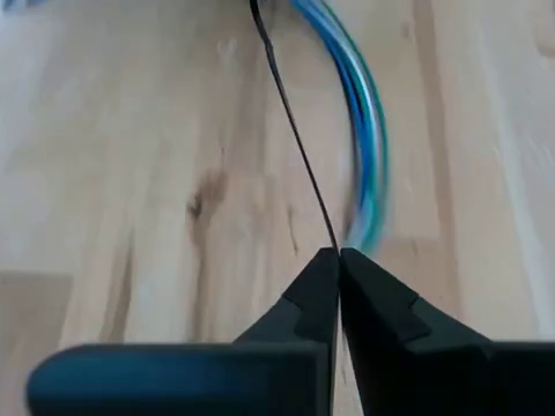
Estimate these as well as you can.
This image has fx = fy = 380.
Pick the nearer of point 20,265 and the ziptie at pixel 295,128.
point 20,265
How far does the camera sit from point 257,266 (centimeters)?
17.8 centimeters
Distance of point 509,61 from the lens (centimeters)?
24.0 centimeters
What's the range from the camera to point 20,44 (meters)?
0.220 meters
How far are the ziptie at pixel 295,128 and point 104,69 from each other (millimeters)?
113 millimeters
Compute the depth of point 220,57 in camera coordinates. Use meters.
0.226 meters
